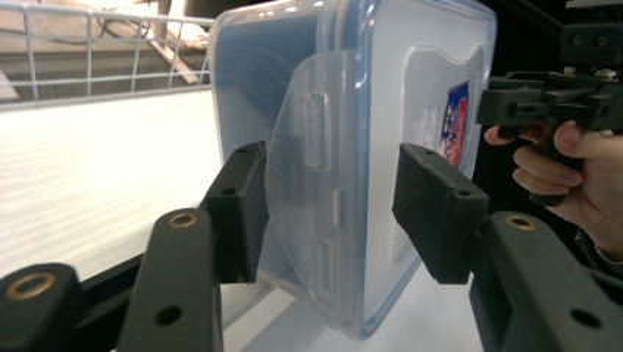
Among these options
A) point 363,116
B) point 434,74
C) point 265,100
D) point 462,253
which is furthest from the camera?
point 434,74

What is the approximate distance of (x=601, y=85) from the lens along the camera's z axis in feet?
0.737

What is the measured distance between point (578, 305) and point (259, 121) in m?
0.124

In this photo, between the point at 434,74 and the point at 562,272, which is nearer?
the point at 562,272

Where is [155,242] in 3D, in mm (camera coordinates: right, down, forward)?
(-34, 15, 69)

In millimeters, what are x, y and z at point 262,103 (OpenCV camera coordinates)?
(-22, -32, 139)

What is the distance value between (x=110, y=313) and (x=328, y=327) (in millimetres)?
347

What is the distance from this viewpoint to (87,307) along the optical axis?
0.066m

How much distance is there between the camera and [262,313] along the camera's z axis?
33.6 cm

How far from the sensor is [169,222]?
7.6 centimetres

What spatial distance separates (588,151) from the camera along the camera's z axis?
229 millimetres

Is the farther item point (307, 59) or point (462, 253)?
point (307, 59)

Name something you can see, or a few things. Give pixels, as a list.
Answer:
- end clasp (309,169)

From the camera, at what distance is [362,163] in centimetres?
11.3

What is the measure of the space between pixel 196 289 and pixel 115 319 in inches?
0.93

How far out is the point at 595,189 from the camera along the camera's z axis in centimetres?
25.4

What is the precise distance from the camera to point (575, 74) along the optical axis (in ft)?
0.831

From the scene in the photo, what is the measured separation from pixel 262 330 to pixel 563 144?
12.26 inches
